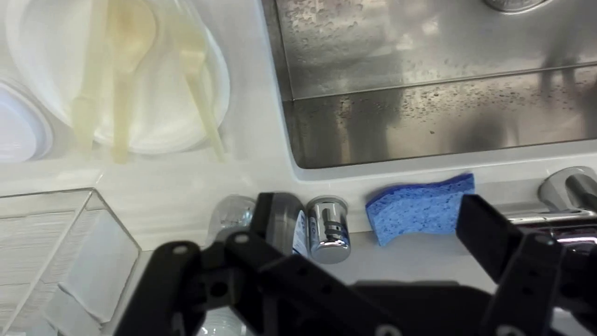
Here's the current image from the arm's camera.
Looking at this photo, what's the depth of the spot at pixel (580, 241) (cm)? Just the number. 30.0
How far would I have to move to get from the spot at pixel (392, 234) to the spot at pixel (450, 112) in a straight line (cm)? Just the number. 17.0
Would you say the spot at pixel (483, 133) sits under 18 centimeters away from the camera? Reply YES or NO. NO.
